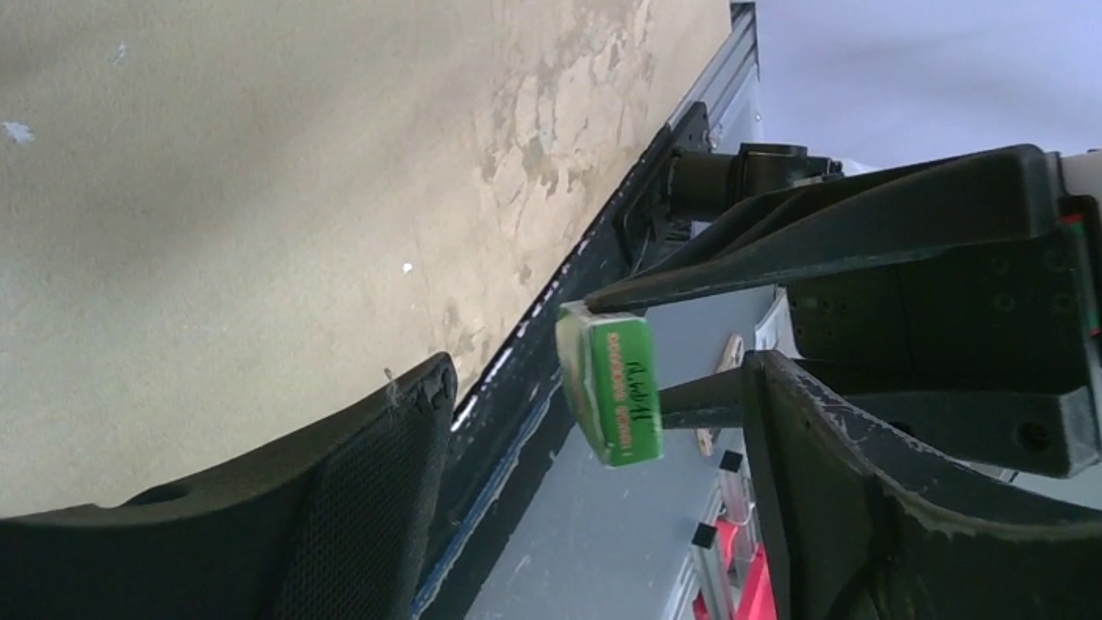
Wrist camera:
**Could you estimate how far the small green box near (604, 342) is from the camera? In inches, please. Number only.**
6.3

